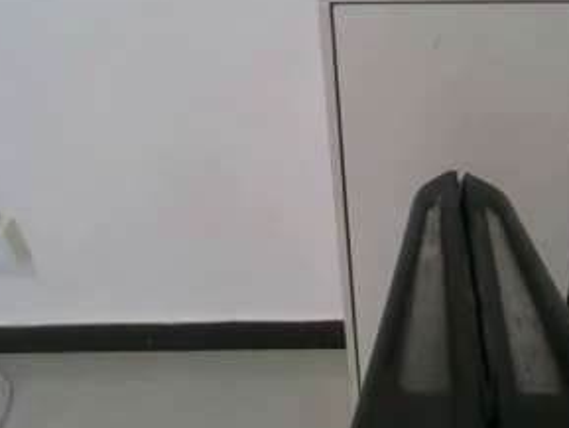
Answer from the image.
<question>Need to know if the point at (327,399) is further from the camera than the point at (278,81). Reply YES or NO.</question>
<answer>YES</answer>
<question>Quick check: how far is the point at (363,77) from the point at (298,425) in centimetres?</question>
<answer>About 81.8 cm</answer>
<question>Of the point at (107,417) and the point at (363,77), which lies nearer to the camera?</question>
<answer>The point at (363,77)</answer>
